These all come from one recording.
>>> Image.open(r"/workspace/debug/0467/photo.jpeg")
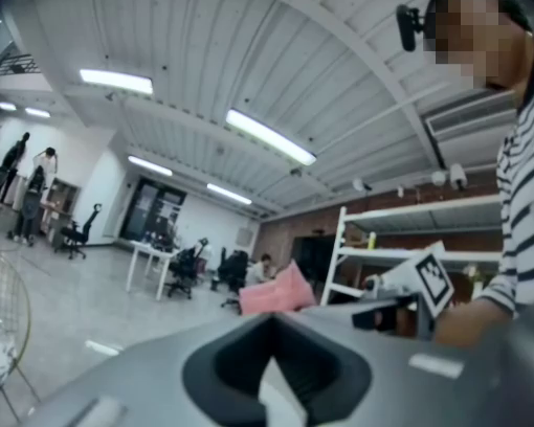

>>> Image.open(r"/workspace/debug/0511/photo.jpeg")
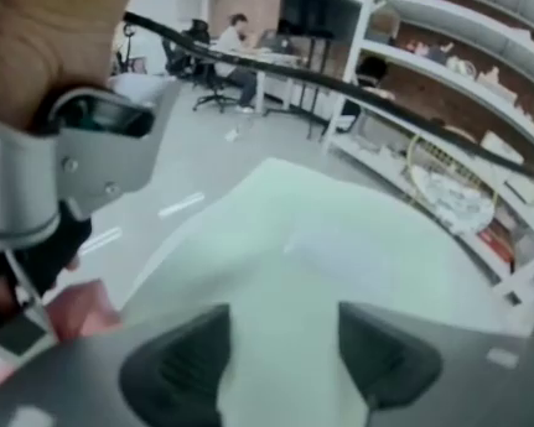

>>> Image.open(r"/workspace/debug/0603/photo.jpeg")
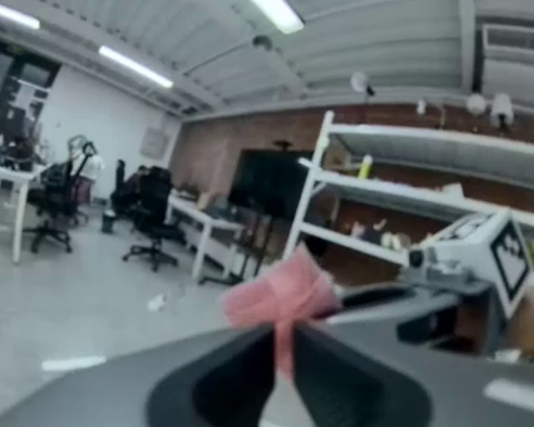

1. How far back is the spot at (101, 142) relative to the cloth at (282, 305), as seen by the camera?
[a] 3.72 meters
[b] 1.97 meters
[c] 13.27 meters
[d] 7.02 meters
a
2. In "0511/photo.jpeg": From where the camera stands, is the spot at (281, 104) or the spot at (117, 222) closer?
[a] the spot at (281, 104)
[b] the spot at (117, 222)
b
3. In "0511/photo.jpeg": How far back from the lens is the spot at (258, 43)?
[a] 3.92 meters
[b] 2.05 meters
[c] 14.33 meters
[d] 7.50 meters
b
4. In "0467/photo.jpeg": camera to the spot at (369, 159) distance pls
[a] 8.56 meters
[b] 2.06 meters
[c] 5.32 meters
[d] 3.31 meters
b
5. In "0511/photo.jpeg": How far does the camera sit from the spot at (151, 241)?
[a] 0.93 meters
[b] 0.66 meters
a
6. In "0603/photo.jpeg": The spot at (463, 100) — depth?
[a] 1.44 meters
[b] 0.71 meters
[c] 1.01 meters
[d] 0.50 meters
a
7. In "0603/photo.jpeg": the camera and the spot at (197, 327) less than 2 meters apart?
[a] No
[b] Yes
b
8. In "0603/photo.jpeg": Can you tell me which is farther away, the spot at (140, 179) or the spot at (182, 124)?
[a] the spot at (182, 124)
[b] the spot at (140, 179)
a
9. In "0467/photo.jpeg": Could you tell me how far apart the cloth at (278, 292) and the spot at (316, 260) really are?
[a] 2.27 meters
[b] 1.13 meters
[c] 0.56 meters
a
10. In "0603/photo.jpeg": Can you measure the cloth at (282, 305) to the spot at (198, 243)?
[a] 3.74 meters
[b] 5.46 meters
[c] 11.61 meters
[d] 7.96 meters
a
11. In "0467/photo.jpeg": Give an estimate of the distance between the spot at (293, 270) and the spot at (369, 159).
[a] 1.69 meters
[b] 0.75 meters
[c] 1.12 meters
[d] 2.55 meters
d
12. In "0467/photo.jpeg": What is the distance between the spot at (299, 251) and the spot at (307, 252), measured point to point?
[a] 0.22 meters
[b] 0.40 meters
a
